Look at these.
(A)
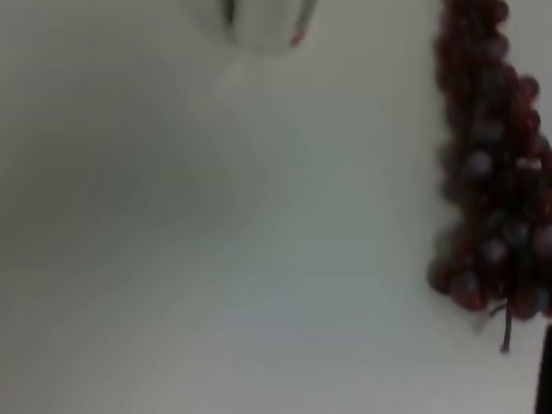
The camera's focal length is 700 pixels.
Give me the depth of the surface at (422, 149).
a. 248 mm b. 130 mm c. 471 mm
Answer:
c
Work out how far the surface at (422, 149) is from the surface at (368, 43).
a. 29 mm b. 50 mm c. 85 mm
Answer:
c
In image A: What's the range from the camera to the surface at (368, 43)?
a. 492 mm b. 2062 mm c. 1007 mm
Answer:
a
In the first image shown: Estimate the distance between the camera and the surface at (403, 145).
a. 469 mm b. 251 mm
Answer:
a
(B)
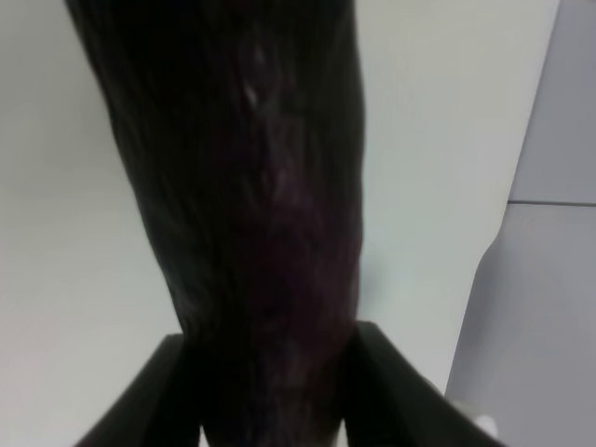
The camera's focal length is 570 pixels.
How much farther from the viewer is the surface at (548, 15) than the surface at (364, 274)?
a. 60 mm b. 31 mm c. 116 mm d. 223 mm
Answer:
d
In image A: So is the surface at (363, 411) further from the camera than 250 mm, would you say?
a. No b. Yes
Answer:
b
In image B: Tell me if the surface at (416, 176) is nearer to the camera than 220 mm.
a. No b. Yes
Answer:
a
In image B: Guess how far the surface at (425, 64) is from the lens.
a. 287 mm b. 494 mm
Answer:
b
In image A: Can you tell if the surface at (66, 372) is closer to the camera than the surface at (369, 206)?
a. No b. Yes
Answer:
b
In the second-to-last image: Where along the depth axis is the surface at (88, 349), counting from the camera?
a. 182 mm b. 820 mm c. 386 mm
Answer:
c
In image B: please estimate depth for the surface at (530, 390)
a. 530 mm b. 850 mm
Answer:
a
